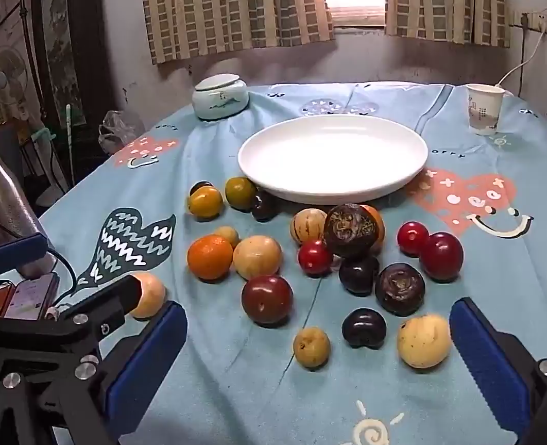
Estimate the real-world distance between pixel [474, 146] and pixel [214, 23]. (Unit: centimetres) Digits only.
123.7
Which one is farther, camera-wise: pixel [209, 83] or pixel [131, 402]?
pixel [209, 83]
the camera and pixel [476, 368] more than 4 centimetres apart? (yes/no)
Yes.
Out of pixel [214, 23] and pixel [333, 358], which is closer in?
pixel [333, 358]
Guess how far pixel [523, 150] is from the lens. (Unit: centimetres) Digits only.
37.1
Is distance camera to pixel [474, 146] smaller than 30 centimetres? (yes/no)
No.
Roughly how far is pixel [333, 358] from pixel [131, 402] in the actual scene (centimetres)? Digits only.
17.0
